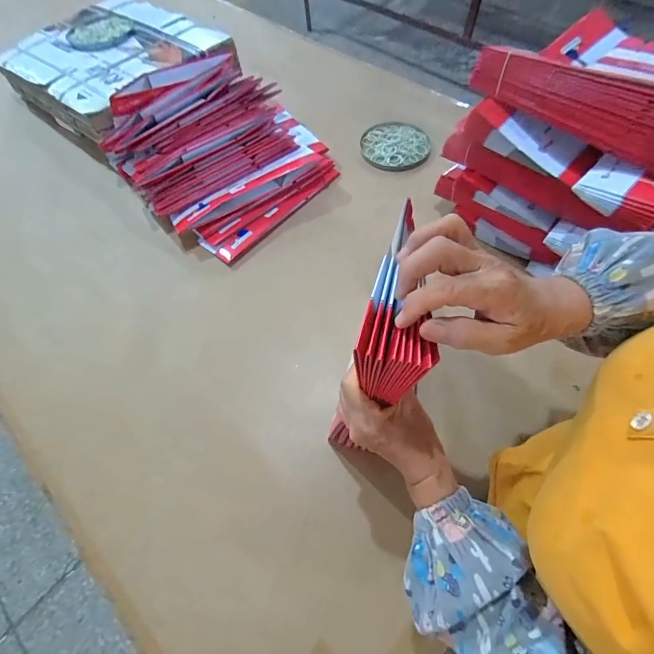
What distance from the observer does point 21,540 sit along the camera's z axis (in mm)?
1105

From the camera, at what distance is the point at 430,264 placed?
25.5cm

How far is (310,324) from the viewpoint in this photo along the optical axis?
691mm

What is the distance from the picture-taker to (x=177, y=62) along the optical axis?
86.0 centimetres

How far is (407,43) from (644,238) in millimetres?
2470

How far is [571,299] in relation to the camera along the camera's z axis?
28.8 cm

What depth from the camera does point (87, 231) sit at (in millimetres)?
838

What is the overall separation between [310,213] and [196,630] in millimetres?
696

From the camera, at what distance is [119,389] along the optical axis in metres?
0.66

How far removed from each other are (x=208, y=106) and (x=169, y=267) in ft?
1.27

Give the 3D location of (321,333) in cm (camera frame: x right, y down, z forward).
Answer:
(-1.1, 1.2, 69.1)

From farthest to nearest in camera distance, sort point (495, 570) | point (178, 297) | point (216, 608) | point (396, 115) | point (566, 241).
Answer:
1. point (396, 115)
2. point (178, 297)
3. point (566, 241)
4. point (216, 608)
5. point (495, 570)

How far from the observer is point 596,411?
0.26m

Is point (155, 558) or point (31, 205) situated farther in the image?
point (31, 205)

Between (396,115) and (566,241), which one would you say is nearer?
(566,241)

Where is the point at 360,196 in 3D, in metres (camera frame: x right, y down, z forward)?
(0.072, -0.283, 0.804)

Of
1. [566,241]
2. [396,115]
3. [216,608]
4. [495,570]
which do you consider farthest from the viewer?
[396,115]

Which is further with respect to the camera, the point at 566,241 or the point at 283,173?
the point at 283,173

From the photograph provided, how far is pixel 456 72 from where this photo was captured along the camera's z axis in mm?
2129

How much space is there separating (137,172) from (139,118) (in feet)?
0.39

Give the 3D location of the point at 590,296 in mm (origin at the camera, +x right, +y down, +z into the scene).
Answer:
(205, -24, 290)

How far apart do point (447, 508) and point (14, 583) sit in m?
1.34

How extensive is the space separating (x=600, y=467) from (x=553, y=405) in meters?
0.41
